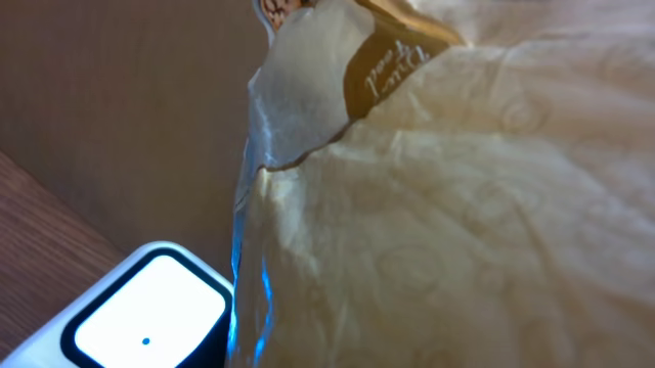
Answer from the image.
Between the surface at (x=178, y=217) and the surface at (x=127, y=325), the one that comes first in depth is the surface at (x=127, y=325).
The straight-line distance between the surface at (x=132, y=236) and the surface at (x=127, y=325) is 15.3 centimeters.
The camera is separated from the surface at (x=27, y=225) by 28.1 centimeters.
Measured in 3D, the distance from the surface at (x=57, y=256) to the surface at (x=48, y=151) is 12.4 centimeters.
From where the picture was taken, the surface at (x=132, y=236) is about 32.6 centimeters away.
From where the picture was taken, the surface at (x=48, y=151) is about 33.5 centimeters away.
